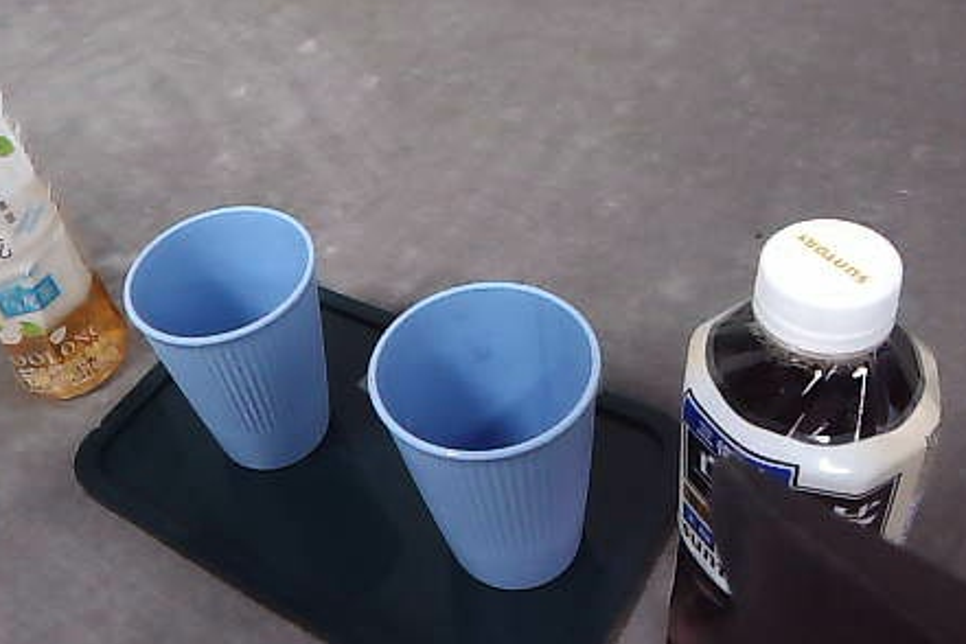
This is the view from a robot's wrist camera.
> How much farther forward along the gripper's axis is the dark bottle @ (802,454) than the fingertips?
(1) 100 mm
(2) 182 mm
1
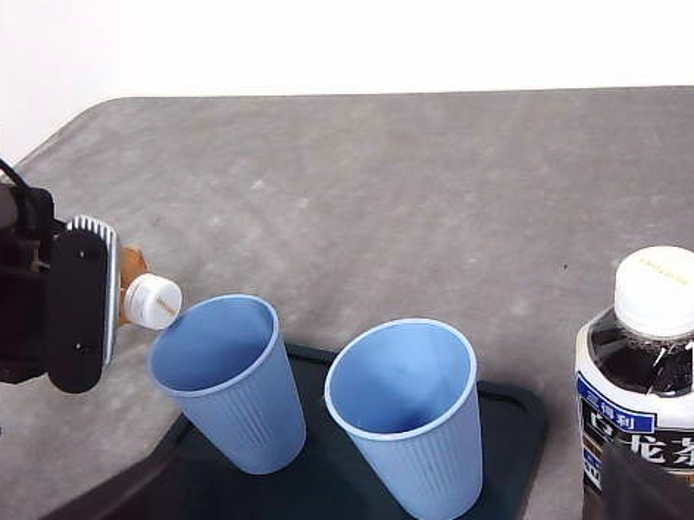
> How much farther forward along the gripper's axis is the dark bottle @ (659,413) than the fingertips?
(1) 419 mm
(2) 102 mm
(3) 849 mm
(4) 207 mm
2
